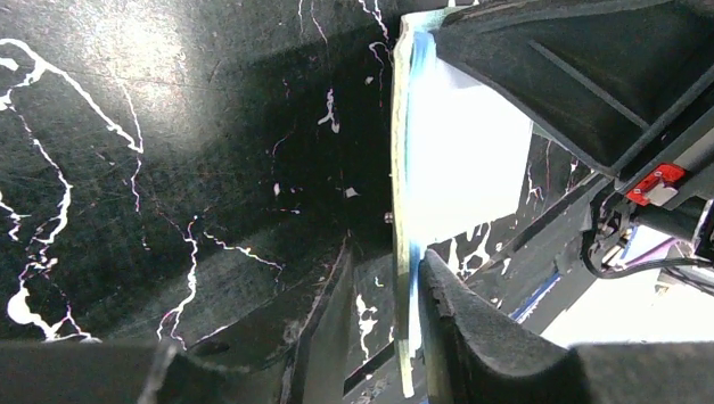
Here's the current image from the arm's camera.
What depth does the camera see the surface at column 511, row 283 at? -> 0.336 m
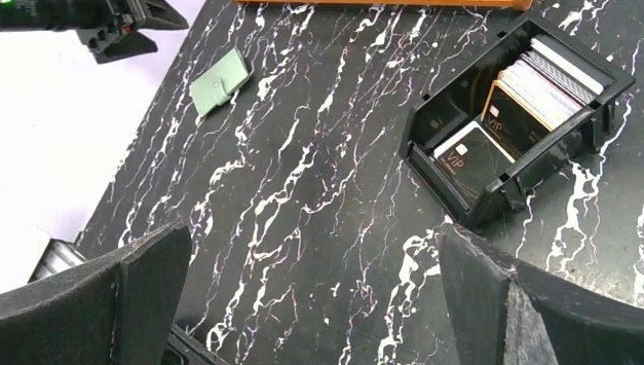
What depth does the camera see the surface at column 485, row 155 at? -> 0.447 m
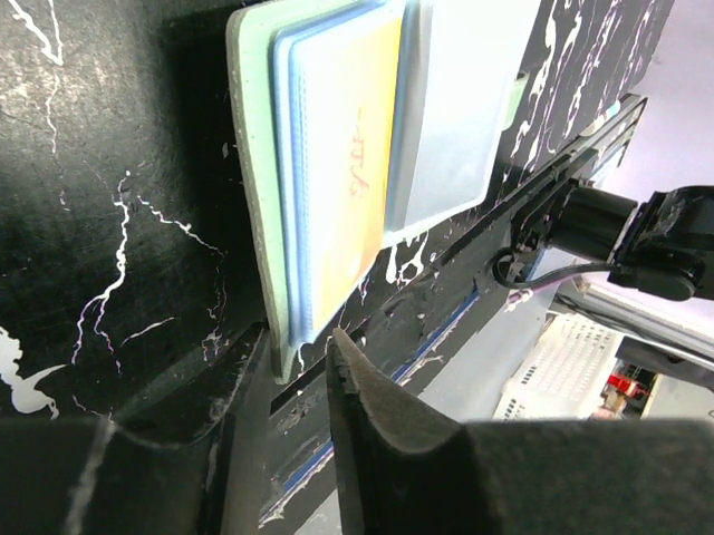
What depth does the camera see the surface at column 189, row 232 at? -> 0.125 m
